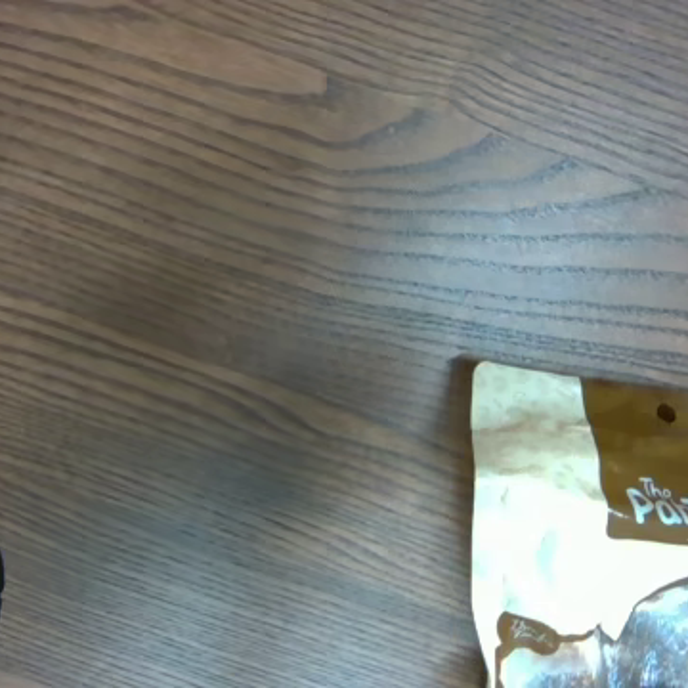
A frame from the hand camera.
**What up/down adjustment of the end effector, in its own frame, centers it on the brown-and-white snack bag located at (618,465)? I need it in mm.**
You'd move 76 mm down.

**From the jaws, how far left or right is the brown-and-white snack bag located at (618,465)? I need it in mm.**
Roughly 113 mm to the right.

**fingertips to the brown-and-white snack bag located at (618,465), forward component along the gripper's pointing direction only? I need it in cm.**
12.7 cm along the approach axis.

